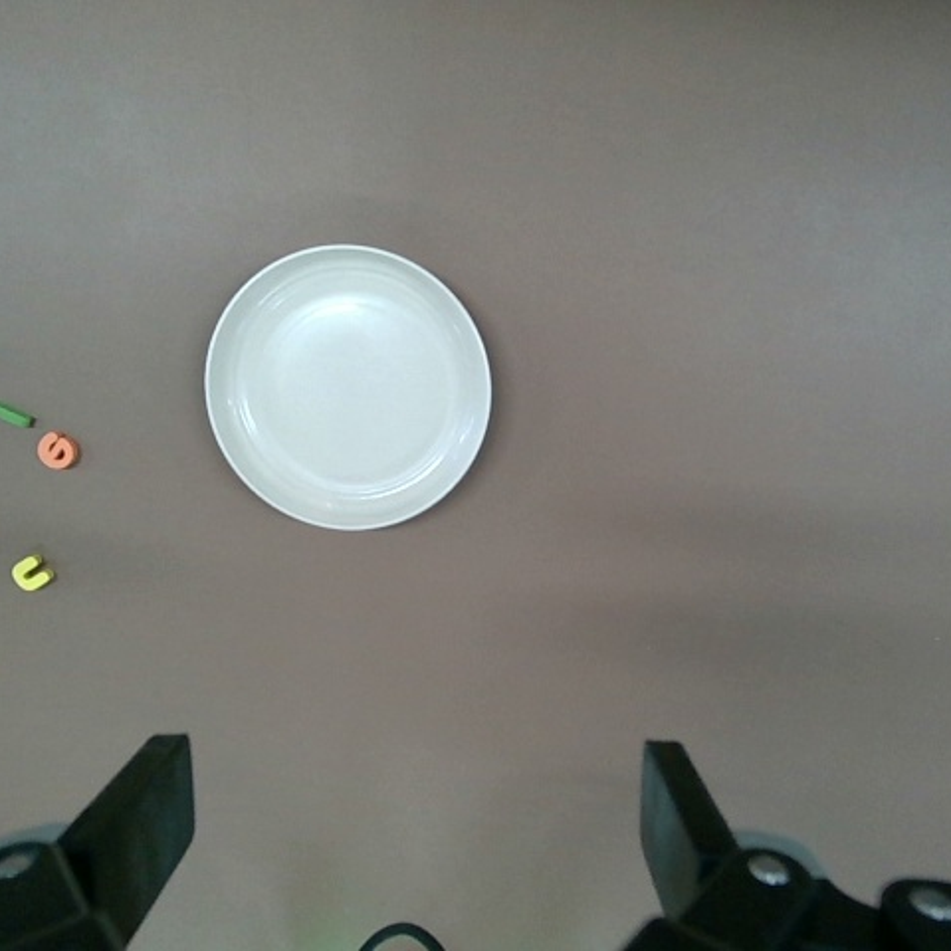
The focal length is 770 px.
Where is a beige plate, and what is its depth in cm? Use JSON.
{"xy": [351, 387], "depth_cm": 55.2}
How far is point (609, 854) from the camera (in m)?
0.646
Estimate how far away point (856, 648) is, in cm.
60.6
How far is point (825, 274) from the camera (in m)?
0.543
